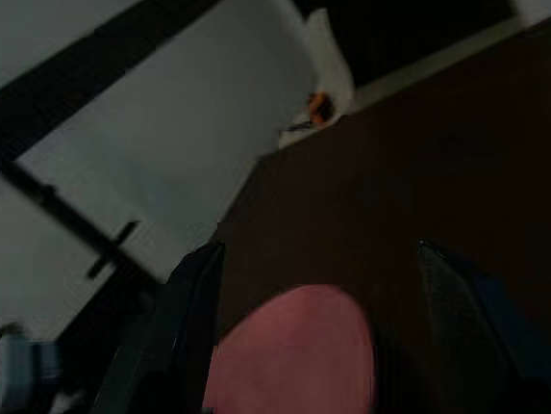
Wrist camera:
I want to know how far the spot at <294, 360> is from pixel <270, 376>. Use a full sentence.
The real-world distance between the spot at <294, 360> and pixel <270, 376> is approximately 0.023 m.

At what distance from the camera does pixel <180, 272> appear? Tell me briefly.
The z-distance from the camera to pixel <180, 272> is 0.092 m.

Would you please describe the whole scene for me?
This is a dim, blurry, tilted view over a dark brown surface, with a rounded pink object at the bottom between two dark gripper fingers. A small orange item sits near a pale, curved shape towards the top. Large pale grey areas and dark bands fill the left side.

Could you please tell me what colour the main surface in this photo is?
Dark brown.

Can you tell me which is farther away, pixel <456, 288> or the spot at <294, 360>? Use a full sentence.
In this photo, of pixel <456, 288> and the spot at <294, 360>, the more distant one is the spot at <294, 360>.

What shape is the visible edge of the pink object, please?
Curved and rounded.

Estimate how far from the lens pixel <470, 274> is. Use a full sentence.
Judging by eye, pixel <470, 274> is 0.086 m from the camera.

